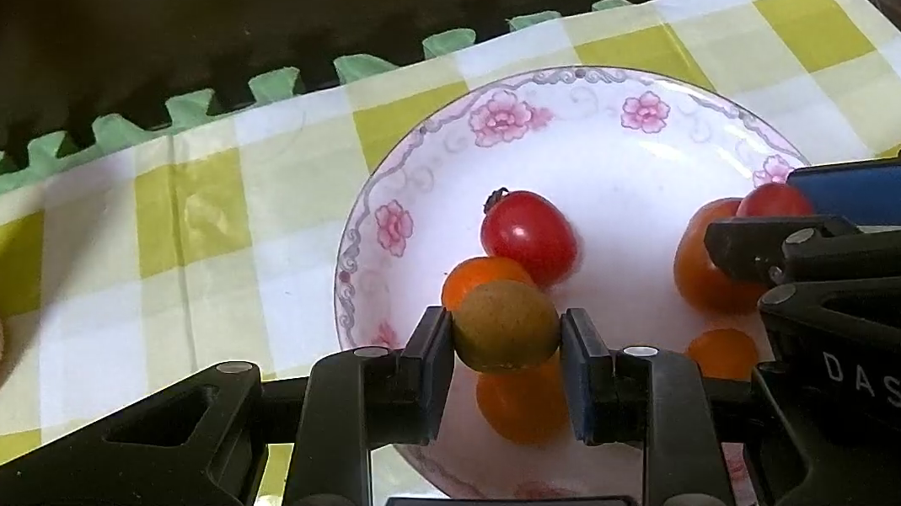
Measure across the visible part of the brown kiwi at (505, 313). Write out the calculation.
Physical span ≈ 2.2 cm
Edge pixels: (504, 279), (508, 370)
Span in pixels = √((508 - 504)² + (370 - 279)²) = 91 px
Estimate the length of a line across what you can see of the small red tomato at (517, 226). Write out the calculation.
Physical span ≈ 3.8 cm
Edge pixels: (485, 206), (575, 263)
Span in pixels = √((575 - 485)² + (263 - 206)²) = 107 px
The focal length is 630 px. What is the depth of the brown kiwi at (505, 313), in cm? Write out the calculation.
Distance from the camera = focal length × physical span / span in pixels = 630 × 2.2 / 91 = 15.2 cm
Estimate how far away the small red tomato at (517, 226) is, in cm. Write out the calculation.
Distance from the camera = focal length × physical span / span in pixels = 630 × 3.8 / 107 = 22.4 cm
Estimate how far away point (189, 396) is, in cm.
8.6
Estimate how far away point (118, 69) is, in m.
0.271
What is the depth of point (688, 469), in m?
0.069
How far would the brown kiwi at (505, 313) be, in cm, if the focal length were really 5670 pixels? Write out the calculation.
Distance from the camera = focal length × physical span / span in pixels = 5670 × 2.2 / 91 = 137.1 cm
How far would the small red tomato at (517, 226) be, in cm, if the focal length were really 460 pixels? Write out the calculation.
Distance from the camera = focal length × physical span / span in pixels = 460 × 3.8 / 107 = 16.3 cm
